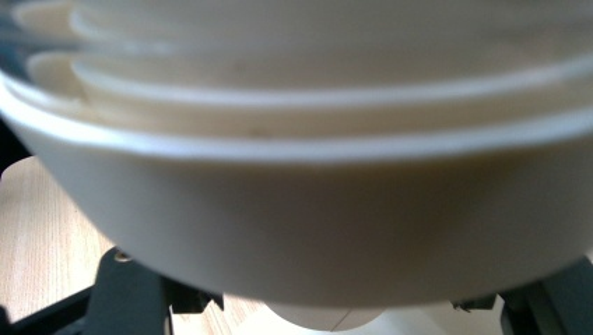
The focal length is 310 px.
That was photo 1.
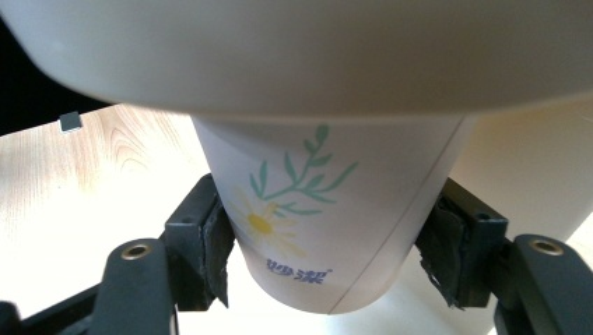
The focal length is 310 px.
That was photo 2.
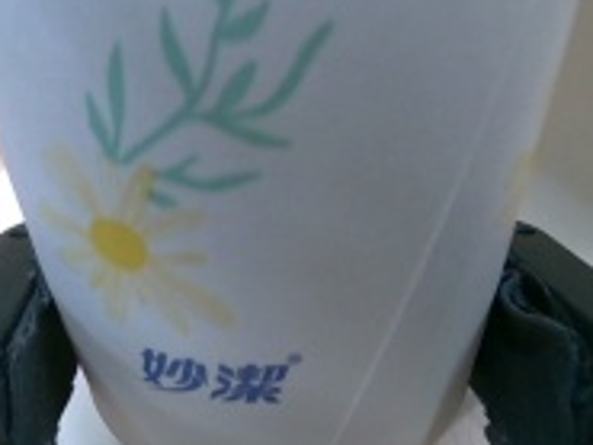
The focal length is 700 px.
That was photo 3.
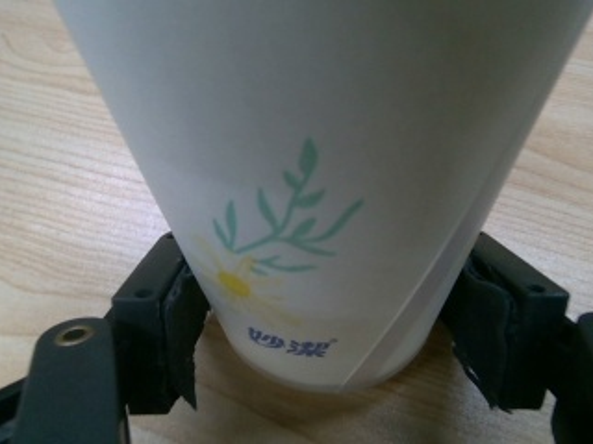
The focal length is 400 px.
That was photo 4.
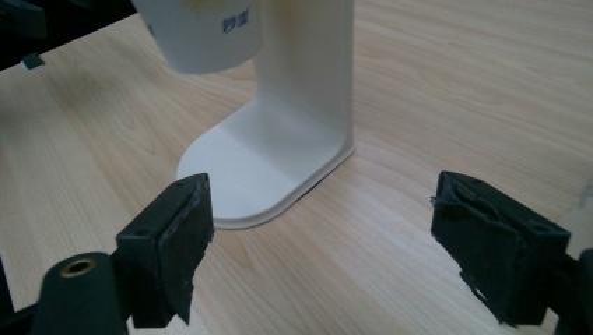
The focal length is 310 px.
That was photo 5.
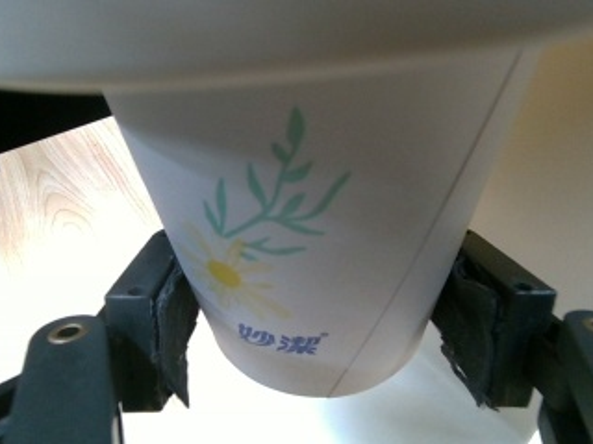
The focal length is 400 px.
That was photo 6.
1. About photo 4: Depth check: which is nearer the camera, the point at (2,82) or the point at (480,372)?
It's the point at (480,372).
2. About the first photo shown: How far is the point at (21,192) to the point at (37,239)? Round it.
Somewhere around 9 cm.
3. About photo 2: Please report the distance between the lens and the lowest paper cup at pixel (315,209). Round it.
About 6 cm.
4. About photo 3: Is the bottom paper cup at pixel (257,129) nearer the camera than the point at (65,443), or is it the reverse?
That would be the bottom paper cup at pixel (257,129).
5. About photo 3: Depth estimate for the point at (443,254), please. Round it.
Estimated at 6 cm.
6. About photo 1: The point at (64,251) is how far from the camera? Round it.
Maybe 25 cm.
